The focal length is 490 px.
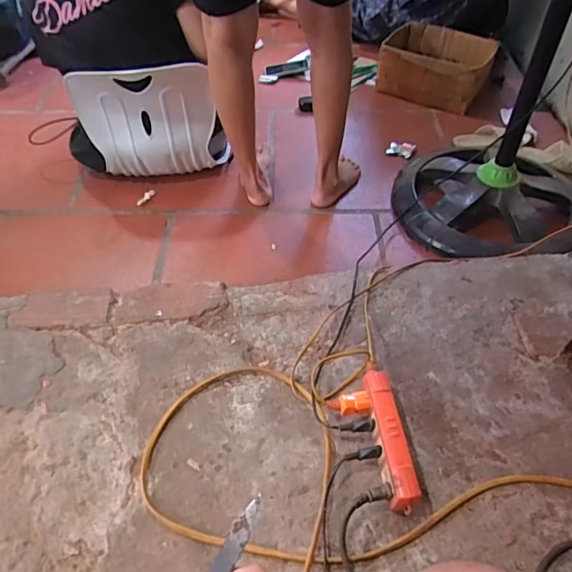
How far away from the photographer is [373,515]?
2.219 feet

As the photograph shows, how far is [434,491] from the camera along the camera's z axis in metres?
0.692

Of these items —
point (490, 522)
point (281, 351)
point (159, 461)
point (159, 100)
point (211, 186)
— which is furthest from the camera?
point (211, 186)

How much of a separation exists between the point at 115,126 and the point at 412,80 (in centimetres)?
82.0

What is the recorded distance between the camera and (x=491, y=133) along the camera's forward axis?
1237mm

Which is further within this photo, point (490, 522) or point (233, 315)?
point (233, 315)

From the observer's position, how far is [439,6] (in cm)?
136.4

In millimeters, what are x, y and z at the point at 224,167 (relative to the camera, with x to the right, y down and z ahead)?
(-161, -313, 1282)

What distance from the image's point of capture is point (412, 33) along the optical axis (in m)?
1.432

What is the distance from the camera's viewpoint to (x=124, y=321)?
0.878 metres

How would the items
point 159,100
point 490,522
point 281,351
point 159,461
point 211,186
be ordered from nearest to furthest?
point 490,522, point 159,461, point 281,351, point 159,100, point 211,186

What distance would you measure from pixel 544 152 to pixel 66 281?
3.797 ft

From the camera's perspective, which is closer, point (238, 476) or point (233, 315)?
point (238, 476)

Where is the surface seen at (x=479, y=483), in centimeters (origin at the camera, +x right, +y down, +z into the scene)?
(27.5, 28.0, 69.2)

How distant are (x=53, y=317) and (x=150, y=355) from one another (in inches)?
7.98

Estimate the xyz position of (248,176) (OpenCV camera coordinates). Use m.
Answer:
(-0.086, -0.252, 1.121)

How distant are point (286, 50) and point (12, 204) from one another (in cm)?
100.6

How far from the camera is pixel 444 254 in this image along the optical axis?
3.535ft

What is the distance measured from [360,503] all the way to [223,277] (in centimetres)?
55.9

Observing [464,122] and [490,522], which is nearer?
[490,522]

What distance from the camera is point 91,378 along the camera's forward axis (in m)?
0.811

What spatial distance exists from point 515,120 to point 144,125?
30.87 inches

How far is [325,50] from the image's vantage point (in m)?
0.927
